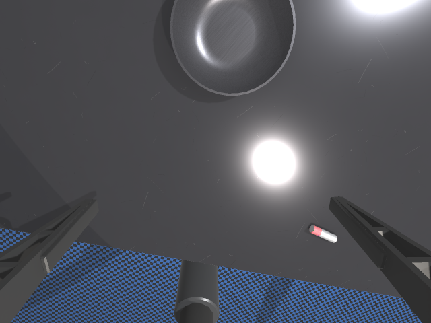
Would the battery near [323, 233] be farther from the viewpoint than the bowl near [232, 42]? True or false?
True.

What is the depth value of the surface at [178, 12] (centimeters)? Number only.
32.7

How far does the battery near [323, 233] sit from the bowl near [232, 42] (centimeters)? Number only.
35.3

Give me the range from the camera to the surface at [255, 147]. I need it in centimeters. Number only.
42.2

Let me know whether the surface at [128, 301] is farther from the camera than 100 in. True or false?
False.

